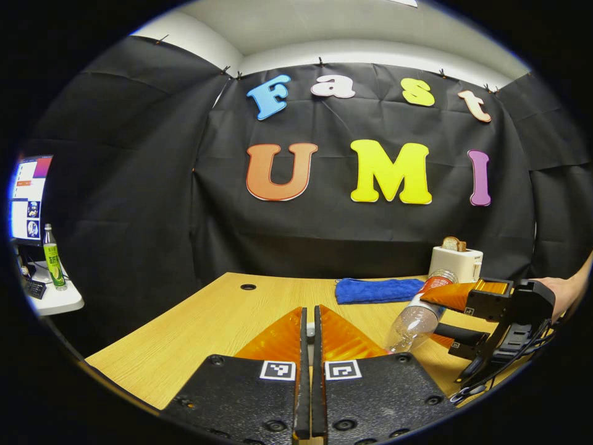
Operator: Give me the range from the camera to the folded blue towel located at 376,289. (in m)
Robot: I'd estimate 0.522 m.
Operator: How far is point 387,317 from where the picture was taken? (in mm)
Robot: Somewhere near 378 mm.
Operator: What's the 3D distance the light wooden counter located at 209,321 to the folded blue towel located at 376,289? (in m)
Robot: Looks like 0.470 m.
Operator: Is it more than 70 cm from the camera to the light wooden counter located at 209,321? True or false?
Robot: False.
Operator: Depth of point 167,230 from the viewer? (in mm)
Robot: Maybe 649 mm.
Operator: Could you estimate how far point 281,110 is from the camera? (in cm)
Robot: Approximately 78.2 cm.
